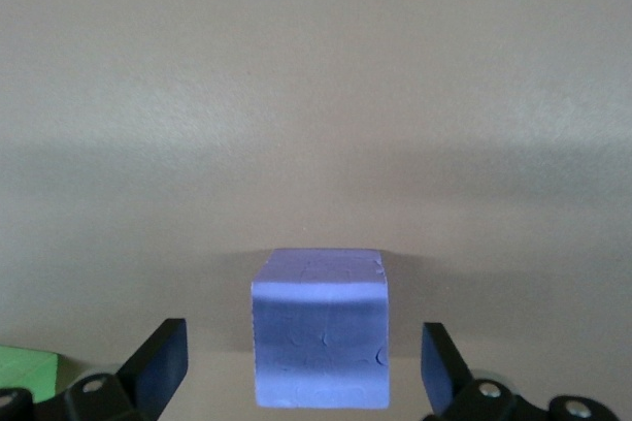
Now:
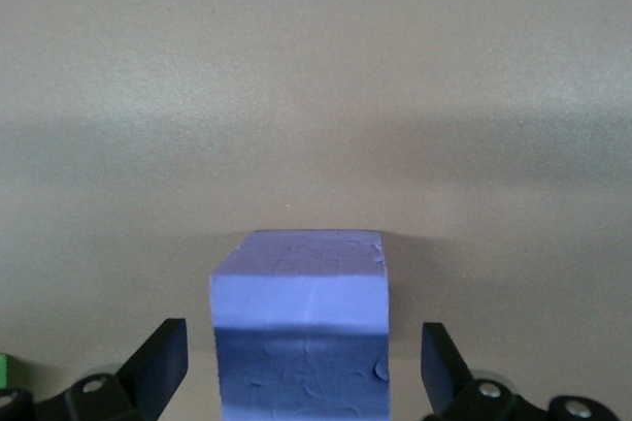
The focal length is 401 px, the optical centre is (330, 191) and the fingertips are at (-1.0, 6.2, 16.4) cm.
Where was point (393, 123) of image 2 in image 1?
[394, 151]
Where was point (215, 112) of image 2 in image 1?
[236, 141]
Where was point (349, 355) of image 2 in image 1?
[358, 345]
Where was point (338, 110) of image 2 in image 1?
[346, 139]
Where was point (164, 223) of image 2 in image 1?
[196, 241]
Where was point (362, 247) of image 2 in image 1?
[366, 262]
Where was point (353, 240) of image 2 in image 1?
[358, 257]
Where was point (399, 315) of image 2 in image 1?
[395, 319]
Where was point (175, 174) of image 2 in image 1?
[202, 197]
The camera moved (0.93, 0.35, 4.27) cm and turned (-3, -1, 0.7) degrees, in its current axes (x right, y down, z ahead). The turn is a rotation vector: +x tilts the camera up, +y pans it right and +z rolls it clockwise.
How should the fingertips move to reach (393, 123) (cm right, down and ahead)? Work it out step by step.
Match in image 1: (394, 151)
Lens distortion: small
With the camera's turn undone = (394, 151) rotated by (3, 1, -0.7) degrees = (401, 129)
Shift in x = 401 - 393 = 8 px, too small to triangulate
Depth by eye ~ 17.4 cm
Right of the camera = (x - centre x) * depth / focal length = (393 - 330) * 17.4 / 401 = 2.7 cm
Down from the camera = (y - centre y) * depth / focal length = (123 - 191) * 17.4 / 401 = -3.0 cm
Offset = (right, down, depth) - fingertips = (2.7, -3.0, 17.4) - (-1.0, 6.2, 16.4) = (3.7, -9.2, 1.0) cm
Would the fingertips close on that exact spot? no
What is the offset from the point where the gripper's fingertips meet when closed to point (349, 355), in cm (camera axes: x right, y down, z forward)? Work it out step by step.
Match in image 1: (358, 345)
Lens distortion: small
With the camera's turn undone = (358, 345) rotated by (3, 1, -0.7) degrees = (366, 321)
Shift in y = 321 - 355 = -34 px
Pixels from centre = 321 - 191 = 130 px
Depth = (focal length * move down - pixels from centre * move ahead) / shift = (401 * 0.35 - 130 * 4.27) / (-34) = (140.35 - 555.1) / (-34) = -414.75 / (-34) = 12.2 cm
Right of the camera = (x - centre x) * depth / focal length = (349 - 330) * 12.2 / 401 = 0.6 cm
Down from the camera = (y - centre y) * depth / focal length = (355 - 191) * 12.2 / 401 = 5.0 cm
Offset = (right, down, depth) - fingertips = (0.6, 5.0, 12.2) - (-1.0, 6.2, 16.4) = (1.6, -1.2, -4.2) cm
Would the fingertips close on that exact spot? maybe
